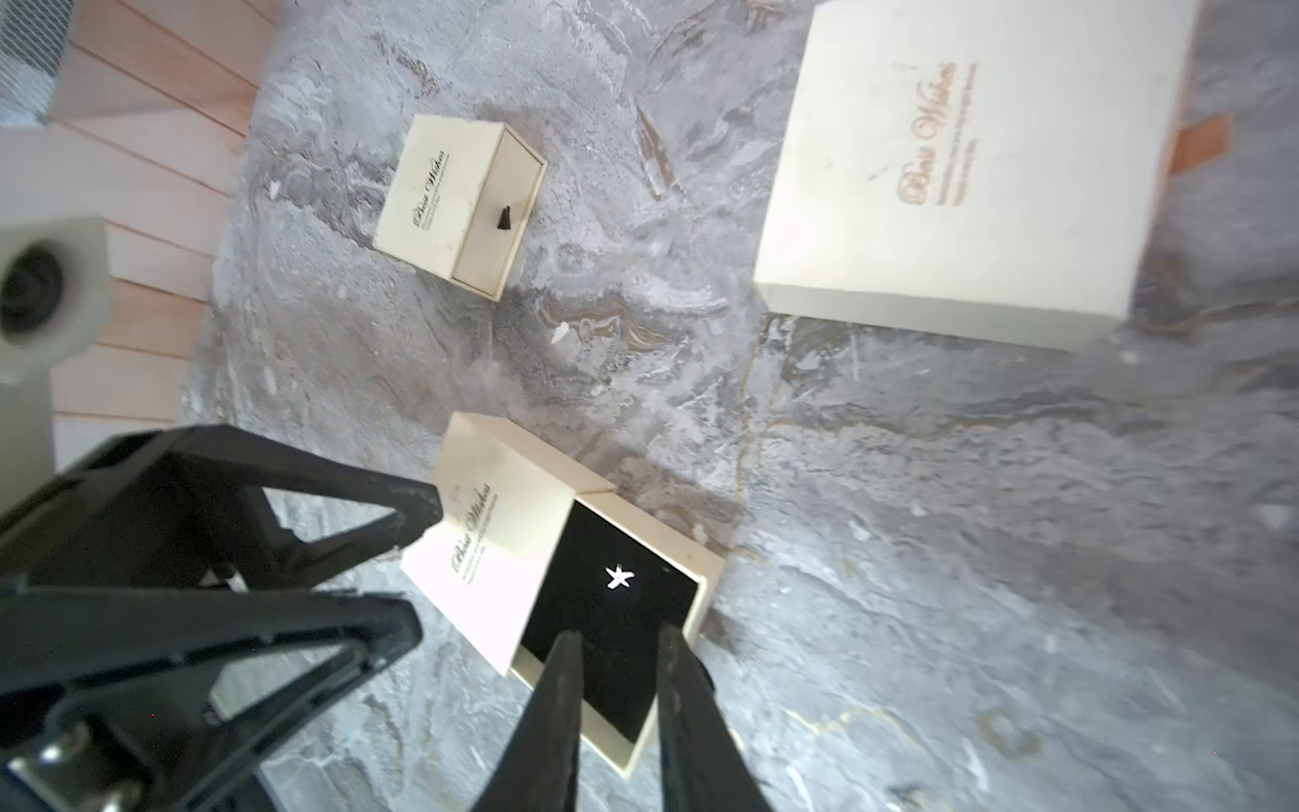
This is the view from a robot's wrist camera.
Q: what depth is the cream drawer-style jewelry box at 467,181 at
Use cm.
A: 23.6 cm
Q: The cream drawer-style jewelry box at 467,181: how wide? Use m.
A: 0.084 m
